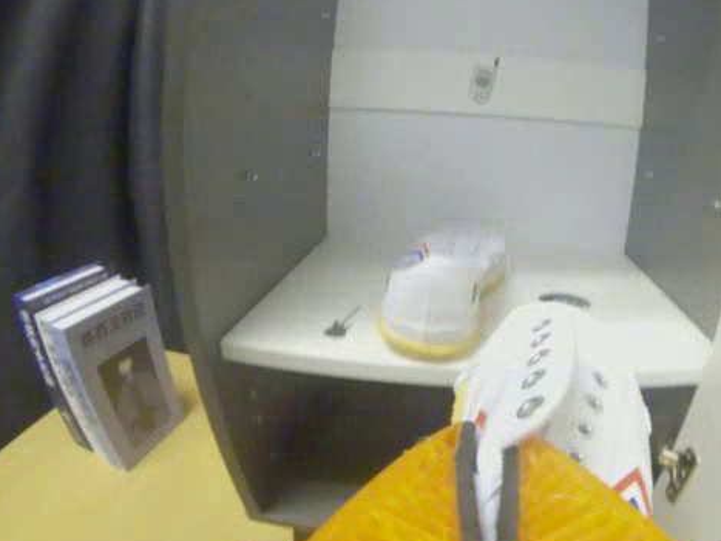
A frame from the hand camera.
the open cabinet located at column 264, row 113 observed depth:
371 millimeters
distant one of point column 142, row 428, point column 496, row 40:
Point column 142, row 428
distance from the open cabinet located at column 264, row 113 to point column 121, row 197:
561 millimeters
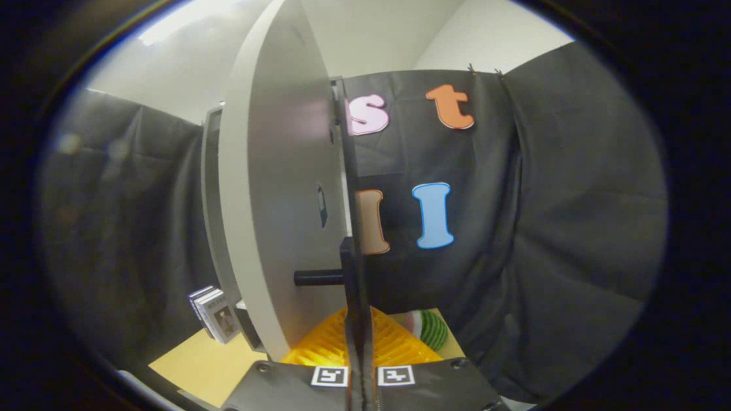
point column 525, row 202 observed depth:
779 millimeters
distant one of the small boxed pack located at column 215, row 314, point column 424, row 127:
Point column 424, row 127
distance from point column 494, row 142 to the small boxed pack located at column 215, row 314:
1419 millimeters
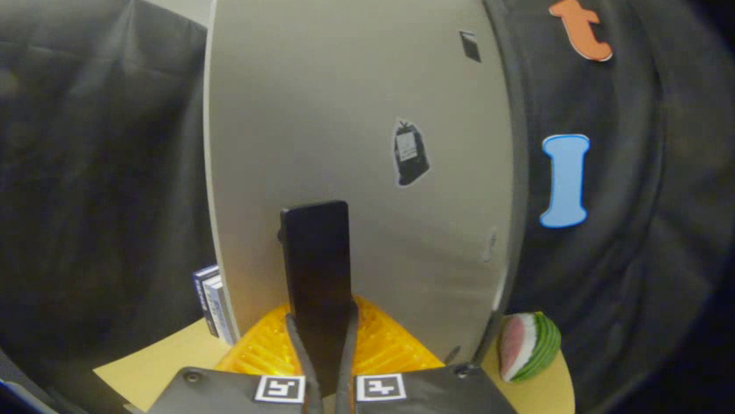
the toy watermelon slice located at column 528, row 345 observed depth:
506 millimeters
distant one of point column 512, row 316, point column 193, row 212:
Point column 193, row 212
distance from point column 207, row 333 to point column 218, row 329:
84 millimeters
